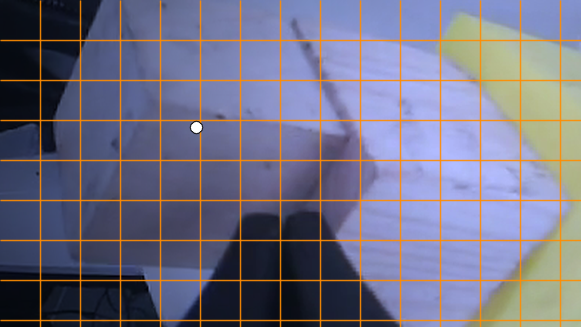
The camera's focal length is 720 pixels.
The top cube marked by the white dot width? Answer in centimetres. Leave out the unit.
6
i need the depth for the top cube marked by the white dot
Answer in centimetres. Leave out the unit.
12
